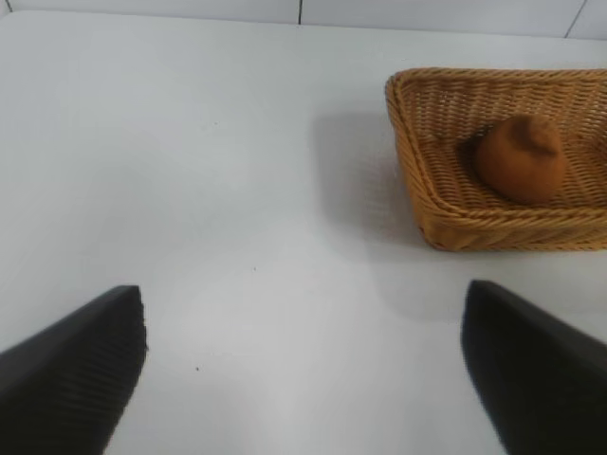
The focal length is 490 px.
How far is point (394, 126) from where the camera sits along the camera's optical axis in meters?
0.443

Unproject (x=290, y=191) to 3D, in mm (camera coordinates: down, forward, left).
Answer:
(-23, 482, 19)

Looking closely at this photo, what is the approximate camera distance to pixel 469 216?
357 millimetres

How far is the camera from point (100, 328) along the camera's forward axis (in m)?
0.095

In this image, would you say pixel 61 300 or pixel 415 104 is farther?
pixel 415 104

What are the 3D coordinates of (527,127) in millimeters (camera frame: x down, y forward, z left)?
(-83, 466, -207)

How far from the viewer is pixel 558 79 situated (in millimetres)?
490

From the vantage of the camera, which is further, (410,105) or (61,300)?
(410,105)

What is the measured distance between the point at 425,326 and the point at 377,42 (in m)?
0.435

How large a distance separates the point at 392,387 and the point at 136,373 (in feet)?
0.906

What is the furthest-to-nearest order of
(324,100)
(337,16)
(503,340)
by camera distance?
(337,16) → (324,100) → (503,340)

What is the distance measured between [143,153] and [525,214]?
36.3 centimetres

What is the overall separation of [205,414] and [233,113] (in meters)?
0.335

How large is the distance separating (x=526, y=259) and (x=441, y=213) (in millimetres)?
130

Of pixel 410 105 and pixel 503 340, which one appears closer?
pixel 503 340

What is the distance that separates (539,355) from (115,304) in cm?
8.4

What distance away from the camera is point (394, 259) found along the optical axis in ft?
1.419

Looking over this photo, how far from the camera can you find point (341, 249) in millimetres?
436

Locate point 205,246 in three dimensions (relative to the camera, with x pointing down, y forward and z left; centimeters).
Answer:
(2.8, 42.8, 9.1)

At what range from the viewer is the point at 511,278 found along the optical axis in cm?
42.4

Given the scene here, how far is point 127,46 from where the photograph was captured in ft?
2.038

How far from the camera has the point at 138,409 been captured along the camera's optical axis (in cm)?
33.0

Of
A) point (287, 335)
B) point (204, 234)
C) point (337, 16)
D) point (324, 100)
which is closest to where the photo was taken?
point (287, 335)
